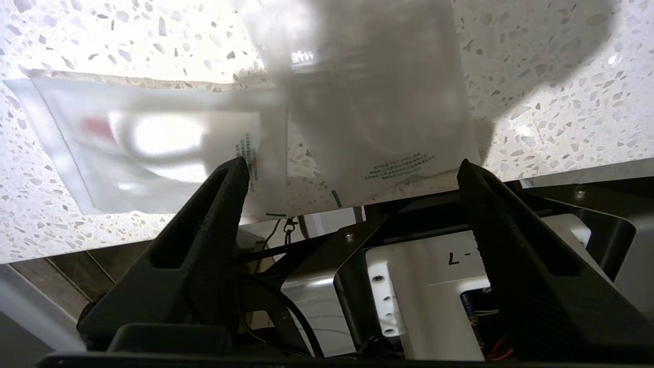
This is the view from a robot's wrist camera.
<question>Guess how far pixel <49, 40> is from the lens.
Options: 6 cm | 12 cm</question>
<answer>12 cm</answer>
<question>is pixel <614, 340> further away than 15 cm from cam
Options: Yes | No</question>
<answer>No</answer>
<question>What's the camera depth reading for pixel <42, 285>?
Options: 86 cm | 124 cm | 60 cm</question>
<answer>60 cm</answer>
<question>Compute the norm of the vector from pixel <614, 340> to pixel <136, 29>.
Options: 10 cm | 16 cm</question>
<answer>16 cm</answer>
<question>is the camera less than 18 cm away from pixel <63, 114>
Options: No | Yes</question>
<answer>Yes</answer>
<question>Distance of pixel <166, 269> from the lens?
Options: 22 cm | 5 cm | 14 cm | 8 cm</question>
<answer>8 cm</answer>
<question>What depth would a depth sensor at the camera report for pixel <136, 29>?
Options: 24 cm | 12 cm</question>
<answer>12 cm</answer>
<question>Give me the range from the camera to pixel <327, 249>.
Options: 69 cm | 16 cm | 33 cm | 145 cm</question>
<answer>33 cm</answer>
